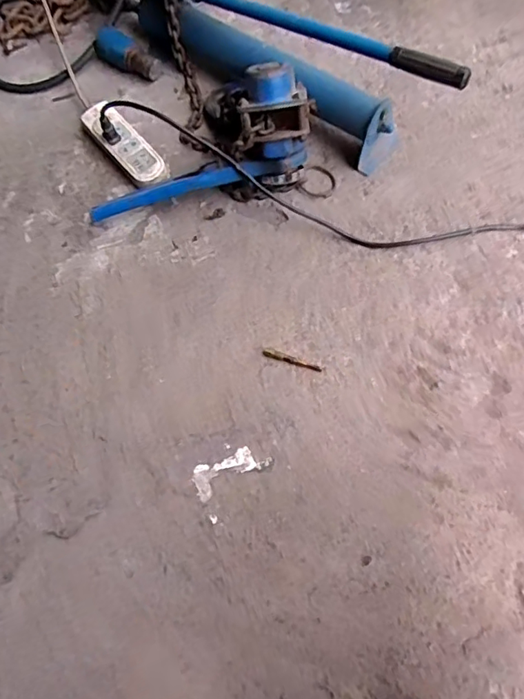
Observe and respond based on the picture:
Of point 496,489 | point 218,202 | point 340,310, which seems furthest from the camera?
point 218,202

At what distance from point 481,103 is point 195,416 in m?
0.69

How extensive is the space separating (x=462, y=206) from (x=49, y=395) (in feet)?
2.14

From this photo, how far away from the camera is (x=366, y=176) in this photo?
807mm

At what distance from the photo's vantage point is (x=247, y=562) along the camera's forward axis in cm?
62.2

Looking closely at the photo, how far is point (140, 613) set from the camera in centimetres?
61.2

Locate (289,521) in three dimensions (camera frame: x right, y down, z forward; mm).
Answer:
(33, 207, 638)

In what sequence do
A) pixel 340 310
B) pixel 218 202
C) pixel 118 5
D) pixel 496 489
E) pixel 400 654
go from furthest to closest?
pixel 118 5 > pixel 218 202 > pixel 340 310 > pixel 496 489 > pixel 400 654

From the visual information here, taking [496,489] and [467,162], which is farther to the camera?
[467,162]

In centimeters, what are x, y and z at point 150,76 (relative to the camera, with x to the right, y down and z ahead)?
(-18.5, -45.4, 88.0)

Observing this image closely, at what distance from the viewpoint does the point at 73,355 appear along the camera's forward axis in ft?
2.36

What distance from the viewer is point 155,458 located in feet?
2.19

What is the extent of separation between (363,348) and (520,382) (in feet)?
0.68

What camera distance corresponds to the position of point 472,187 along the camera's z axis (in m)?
0.81

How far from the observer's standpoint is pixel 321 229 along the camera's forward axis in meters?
0.78

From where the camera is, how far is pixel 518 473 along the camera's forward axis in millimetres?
647

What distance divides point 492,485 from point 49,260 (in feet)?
2.22

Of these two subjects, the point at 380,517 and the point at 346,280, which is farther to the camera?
the point at 346,280

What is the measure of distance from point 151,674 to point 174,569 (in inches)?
4.33

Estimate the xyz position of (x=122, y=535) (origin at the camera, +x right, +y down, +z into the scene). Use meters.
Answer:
(-0.169, 0.225, 0.640)

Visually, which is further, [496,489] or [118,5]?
[118,5]

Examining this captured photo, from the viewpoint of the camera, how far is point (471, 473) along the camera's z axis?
648mm

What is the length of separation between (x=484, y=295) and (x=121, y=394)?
0.52 meters
